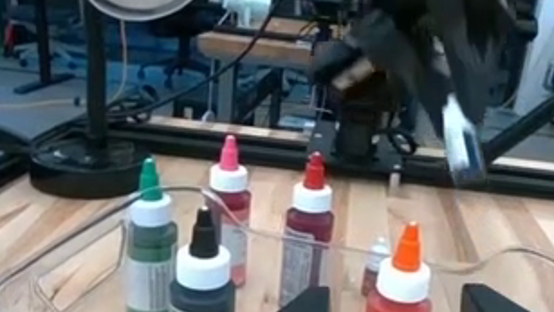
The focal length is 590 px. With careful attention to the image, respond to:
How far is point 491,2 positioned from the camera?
0.330 metres

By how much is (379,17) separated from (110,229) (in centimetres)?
33.4

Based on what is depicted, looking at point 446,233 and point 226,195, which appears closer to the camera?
point 226,195

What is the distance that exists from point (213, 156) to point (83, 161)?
18.5 centimetres

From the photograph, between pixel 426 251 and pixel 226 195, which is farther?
pixel 426 251

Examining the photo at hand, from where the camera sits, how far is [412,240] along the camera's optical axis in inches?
11.82

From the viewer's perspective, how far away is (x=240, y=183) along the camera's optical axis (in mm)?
451

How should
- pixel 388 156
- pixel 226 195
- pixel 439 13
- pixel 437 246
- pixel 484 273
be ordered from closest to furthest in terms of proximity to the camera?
pixel 439 13 < pixel 226 195 < pixel 484 273 < pixel 437 246 < pixel 388 156

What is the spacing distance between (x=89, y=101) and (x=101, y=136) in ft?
0.137

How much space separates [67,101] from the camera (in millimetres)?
4274

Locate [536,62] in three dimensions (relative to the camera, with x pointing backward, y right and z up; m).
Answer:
(-4.373, 2.003, 0.726)

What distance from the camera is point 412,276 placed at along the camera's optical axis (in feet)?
0.966

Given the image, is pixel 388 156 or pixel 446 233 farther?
pixel 388 156

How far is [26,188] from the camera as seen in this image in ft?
2.120

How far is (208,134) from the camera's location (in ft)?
2.695

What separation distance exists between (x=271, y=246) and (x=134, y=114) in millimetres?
351

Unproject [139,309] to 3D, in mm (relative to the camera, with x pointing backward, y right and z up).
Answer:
(-391, -90, -102)

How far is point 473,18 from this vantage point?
1.086 feet

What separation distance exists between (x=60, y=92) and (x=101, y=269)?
4.314 meters

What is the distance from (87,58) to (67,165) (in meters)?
0.118

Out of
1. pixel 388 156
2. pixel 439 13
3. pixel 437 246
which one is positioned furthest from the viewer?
pixel 388 156

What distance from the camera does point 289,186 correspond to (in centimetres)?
70.8

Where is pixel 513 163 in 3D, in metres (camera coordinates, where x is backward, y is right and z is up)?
(-0.814, 0.342, -0.010)
